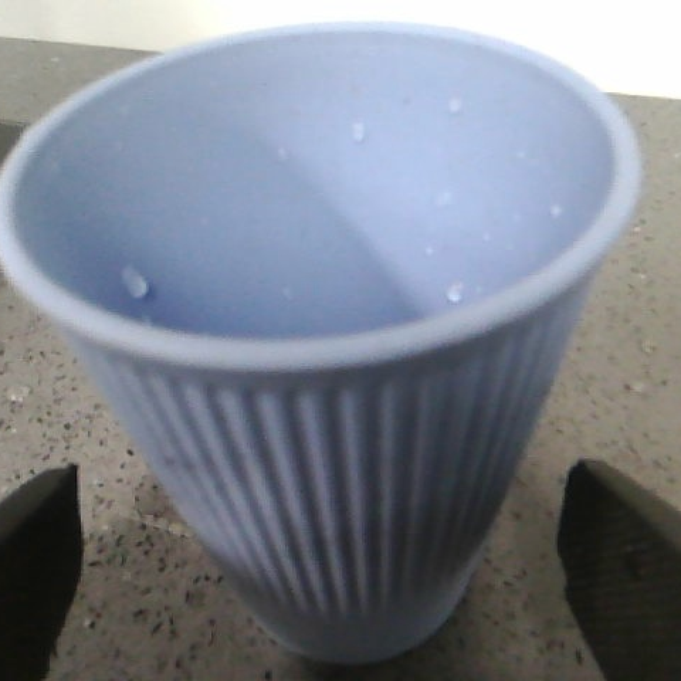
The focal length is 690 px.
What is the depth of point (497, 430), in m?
0.09
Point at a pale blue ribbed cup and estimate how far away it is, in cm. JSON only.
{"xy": [312, 247], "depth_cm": 13.6}
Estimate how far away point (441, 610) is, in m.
0.14
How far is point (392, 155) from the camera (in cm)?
12.6
